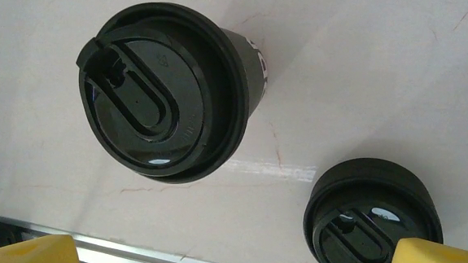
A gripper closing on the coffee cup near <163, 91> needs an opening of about 8.1 centimeters.
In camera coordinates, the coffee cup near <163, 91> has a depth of 14.0 centimeters.
